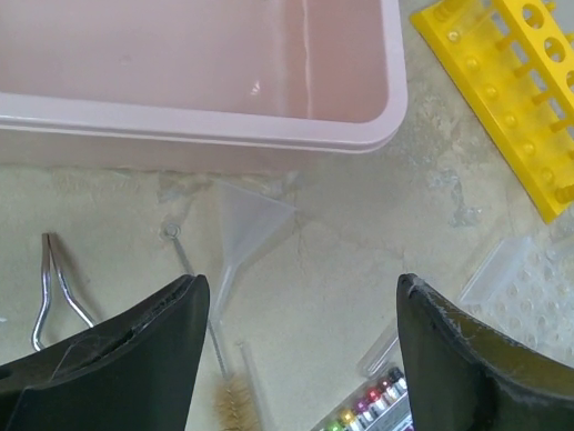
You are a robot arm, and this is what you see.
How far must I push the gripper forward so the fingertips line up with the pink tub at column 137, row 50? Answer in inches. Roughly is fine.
about 9 in
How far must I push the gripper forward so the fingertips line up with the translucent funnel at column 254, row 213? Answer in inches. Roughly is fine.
about 6 in
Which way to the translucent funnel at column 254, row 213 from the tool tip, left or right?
left
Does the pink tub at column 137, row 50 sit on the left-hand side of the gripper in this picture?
yes
